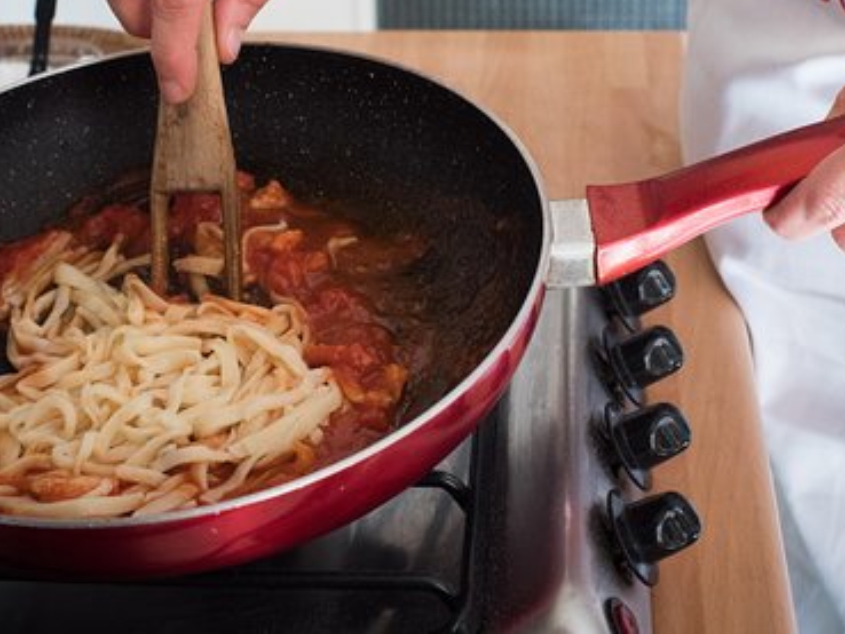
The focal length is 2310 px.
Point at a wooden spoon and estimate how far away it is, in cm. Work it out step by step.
Pixel: (195, 163)
Opposite edges: (163, 294), (209, 3)
Apparent span = √((209 − 163)² + (294 − 3)²) = 295 px
Real span ≈ 11.6 cm
Depth = focal length × real span ÷ apparent span = 2310 × 11.6 ÷ 295 = 90.8 cm
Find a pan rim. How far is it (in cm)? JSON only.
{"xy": [243, 502], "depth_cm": 73.9}
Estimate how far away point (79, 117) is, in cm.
100.1
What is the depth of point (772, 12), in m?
1.008
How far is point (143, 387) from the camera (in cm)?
87.3
